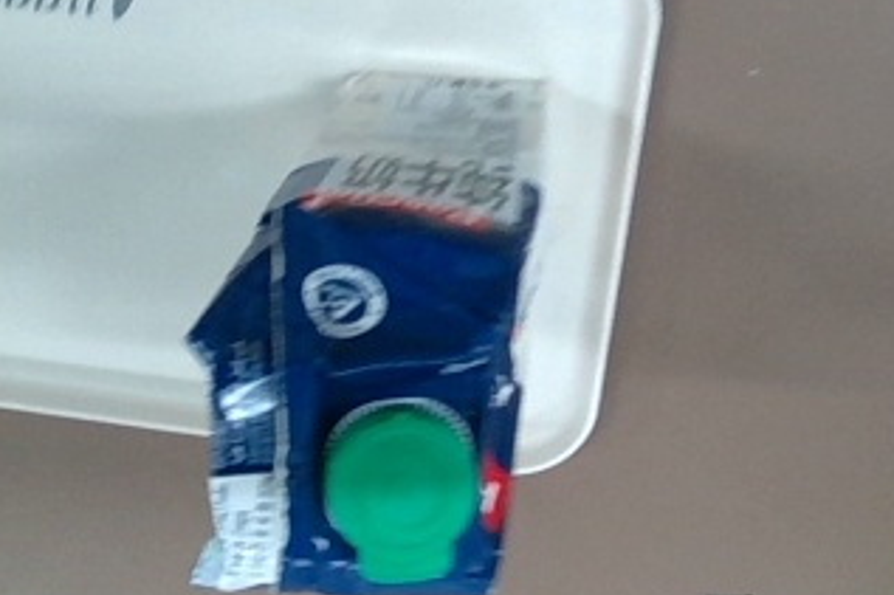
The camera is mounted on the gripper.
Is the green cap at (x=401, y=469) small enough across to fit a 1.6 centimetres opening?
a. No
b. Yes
a. No
